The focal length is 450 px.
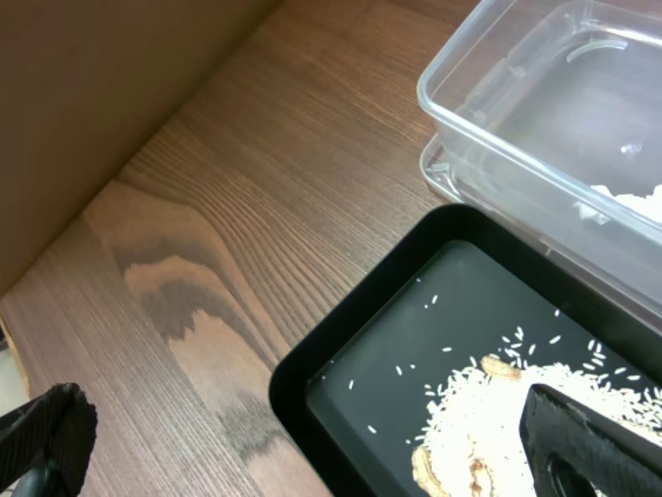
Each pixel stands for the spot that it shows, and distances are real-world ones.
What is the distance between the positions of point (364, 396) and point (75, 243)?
36.0 cm

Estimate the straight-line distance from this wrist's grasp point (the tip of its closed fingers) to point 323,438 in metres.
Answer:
0.231

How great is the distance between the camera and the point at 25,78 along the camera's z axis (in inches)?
15.34

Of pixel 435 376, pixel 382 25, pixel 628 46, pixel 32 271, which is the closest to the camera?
pixel 435 376

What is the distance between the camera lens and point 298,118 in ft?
1.416

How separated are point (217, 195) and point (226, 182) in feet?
0.050

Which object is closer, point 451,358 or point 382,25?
point 451,358

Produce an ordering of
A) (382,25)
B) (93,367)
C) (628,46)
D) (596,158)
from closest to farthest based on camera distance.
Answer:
(596,158), (628,46), (93,367), (382,25)

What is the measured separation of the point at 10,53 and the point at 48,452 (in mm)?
426

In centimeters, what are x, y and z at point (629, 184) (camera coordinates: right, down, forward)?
(19.9, -4.3, 30.7)

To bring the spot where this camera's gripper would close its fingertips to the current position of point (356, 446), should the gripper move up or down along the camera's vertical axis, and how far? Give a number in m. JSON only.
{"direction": "down", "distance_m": 0.099}

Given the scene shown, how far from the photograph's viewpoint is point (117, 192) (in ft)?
1.574

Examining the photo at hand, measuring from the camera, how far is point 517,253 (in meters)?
0.290

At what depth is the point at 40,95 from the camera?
1.329 ft

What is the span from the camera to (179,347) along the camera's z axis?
0.380m

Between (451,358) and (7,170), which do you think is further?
(7,170)

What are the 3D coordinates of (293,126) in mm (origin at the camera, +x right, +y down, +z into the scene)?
(-37, -118, 431)

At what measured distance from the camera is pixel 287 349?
0.345 meters

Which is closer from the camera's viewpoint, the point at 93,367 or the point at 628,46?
the point at 628,46

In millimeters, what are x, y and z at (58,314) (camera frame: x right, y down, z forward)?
(-281, 68, 445)

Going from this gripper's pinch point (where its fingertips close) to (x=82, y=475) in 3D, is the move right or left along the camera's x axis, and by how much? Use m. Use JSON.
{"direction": "left", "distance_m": 0.046}

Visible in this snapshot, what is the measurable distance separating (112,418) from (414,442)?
0.260 metres

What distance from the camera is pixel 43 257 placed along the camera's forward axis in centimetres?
48.4

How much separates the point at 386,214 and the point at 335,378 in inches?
5.26

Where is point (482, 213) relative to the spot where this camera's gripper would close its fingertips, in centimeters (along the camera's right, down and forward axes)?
(10.2, -5.6, 19.5)

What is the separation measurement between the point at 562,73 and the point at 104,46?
0.408 m

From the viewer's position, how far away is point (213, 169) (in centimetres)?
44.4
